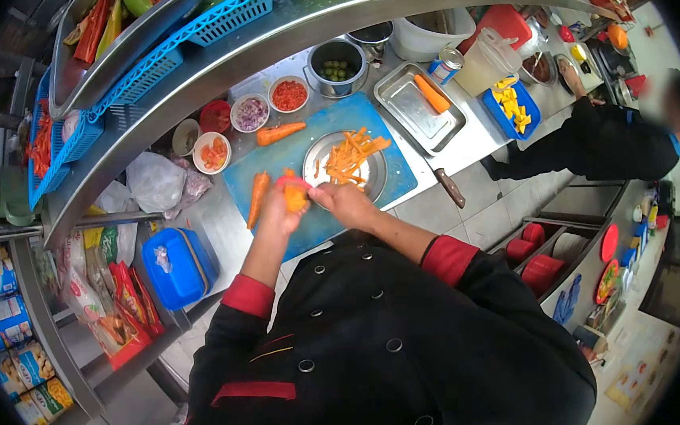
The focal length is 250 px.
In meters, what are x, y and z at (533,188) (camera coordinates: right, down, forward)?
(1.538, -0.170, 1.501)

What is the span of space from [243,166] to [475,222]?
1.526m

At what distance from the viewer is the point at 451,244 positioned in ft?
1.319

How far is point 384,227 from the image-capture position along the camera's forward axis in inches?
17.71

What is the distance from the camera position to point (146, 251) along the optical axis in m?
0.530

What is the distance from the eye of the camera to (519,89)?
0.587 meters

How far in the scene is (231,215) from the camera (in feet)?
2.085

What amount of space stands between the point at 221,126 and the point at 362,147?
38.8 cm

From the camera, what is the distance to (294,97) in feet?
1.933

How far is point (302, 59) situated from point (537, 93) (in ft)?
2.770

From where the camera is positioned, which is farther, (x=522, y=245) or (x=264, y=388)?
(x=522, y=245)

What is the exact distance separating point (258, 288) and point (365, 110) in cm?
49.7

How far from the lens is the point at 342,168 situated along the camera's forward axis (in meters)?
0.616

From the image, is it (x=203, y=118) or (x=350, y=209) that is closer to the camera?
(x=350, y=209)

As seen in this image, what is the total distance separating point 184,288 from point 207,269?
99 millimetres

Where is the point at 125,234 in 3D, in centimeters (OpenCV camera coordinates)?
(-56.7, 6.6, 46.6)

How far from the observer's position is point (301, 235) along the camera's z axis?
0.621m

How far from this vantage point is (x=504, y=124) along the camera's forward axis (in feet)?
1.997

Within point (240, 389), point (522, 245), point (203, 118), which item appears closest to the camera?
point (240, 389)

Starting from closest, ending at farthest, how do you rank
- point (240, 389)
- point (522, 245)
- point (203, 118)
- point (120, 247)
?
point (240, 389)
point (120, 247)
point (203, 118)
point (522, 245)

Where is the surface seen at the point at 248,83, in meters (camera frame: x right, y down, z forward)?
(-0.264, -0.375, 0.610)

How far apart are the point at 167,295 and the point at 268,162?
0.489 m

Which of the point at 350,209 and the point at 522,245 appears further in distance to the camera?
the point at 522,245
